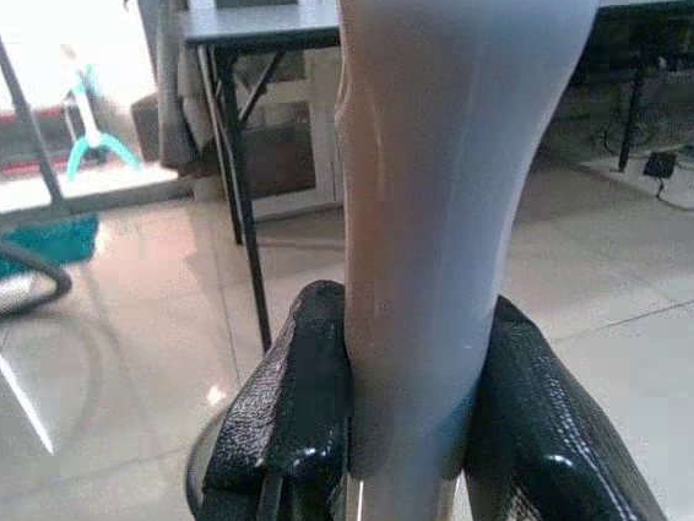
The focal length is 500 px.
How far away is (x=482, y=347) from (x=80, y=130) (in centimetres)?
176.6

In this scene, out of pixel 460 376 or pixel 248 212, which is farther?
pixel 248 212

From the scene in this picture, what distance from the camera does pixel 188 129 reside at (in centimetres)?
144.7

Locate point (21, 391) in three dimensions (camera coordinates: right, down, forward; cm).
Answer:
(-62.4, 25.2, 96.8)

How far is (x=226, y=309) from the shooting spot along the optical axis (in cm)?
114.5

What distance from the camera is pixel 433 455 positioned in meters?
0.073

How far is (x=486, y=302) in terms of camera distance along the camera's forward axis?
0.062 metres

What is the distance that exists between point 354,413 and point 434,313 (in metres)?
0.023

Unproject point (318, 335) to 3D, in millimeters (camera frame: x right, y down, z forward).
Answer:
(-4, 10, 70)

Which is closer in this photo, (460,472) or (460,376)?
(460,376)

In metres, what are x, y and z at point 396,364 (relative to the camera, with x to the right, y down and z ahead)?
(0.006, 0.013, 0.065)

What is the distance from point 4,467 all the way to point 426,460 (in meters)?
1.020

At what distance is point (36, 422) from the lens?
912 mm

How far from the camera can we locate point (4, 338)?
109.2 centimetres

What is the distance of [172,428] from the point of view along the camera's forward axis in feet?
2.901

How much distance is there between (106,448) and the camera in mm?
861

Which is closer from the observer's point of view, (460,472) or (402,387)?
(402,387)

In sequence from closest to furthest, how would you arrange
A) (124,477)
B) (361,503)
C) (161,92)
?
1. (361,503)
2. (124,477)
3. (161,92)

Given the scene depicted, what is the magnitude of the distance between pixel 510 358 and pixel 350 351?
2.2 cm

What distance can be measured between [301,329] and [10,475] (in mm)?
1002

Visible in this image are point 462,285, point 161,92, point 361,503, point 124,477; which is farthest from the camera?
point 161,92

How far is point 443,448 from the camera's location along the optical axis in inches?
2.87

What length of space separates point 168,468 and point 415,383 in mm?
880
